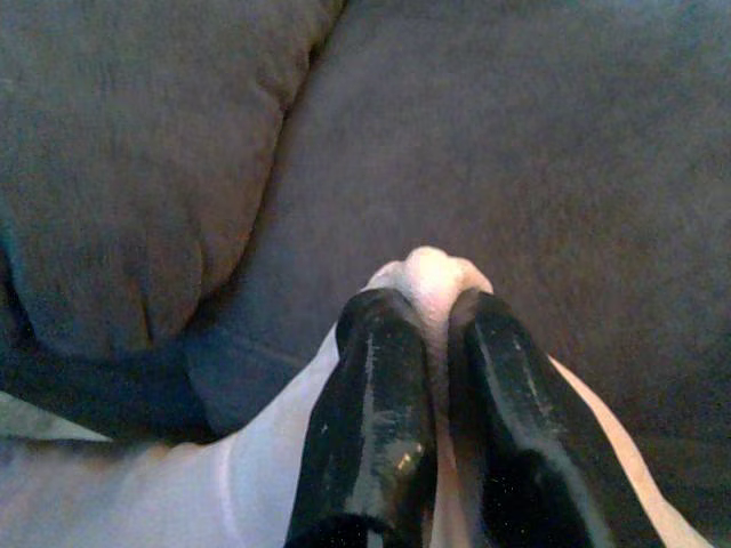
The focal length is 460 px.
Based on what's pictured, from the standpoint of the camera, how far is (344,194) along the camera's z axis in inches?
8.96

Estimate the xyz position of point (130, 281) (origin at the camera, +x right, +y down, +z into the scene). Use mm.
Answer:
(-82, 3, 160)

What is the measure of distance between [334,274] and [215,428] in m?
0.109

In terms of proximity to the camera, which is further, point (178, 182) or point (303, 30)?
point (303, 30)

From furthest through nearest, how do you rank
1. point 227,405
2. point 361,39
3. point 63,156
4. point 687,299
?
point 361,39 > point 227,405 > point 687,299 > point 63,156

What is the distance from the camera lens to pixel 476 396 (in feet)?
0.217

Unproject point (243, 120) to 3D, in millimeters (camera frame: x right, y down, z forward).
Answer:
(-53, -67, 202)

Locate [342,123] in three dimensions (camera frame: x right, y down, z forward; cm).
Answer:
(-1.3, -8.2, 25.4)

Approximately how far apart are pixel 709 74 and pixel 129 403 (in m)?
0.386

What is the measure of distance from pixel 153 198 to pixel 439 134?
0.142 meters

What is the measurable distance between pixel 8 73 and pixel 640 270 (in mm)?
240

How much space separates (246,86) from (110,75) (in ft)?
0.198

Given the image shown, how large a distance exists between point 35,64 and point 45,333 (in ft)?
0.294

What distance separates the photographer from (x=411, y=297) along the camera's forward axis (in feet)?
0.293

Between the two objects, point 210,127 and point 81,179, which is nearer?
point 81,179

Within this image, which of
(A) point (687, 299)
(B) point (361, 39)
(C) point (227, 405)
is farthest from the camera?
(B) point (361, 39)

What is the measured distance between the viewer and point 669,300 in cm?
18.5

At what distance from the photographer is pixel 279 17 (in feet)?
0.790

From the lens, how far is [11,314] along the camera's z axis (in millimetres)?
148

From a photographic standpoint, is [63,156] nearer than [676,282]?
Yes

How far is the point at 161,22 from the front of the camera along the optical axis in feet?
0.602

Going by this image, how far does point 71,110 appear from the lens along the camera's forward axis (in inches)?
5.91

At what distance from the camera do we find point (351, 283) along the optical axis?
0.688 ft
